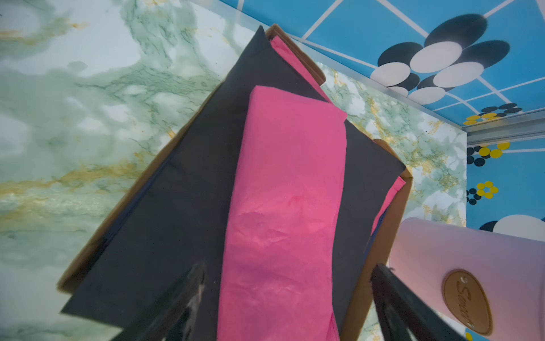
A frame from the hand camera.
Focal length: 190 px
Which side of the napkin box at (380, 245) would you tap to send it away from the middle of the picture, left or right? Left.
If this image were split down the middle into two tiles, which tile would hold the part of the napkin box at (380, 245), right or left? Right.
